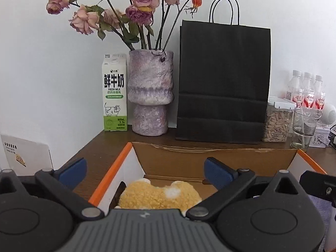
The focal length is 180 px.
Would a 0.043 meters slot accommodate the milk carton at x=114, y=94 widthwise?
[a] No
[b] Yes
a
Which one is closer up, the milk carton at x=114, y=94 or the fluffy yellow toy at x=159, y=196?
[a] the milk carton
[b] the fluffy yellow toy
b
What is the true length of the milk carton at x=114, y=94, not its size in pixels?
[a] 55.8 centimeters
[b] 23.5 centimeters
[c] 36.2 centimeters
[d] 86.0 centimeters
b
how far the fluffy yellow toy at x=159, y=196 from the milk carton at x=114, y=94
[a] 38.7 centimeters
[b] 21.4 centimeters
a
